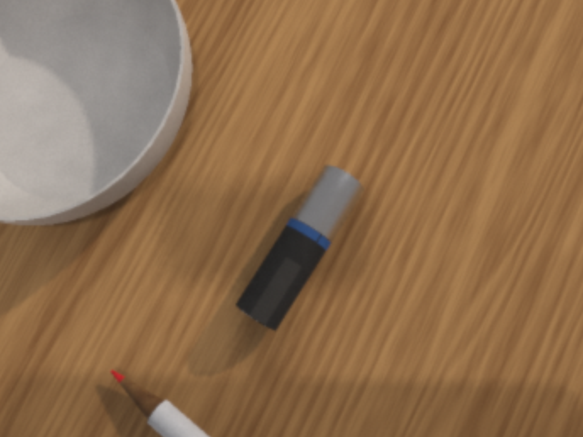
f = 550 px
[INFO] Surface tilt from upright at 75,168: 90 degrees
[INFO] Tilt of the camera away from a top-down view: 16 degrees
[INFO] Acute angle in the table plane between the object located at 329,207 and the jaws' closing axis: 56 degrees
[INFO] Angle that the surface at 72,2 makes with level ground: 41 degrees
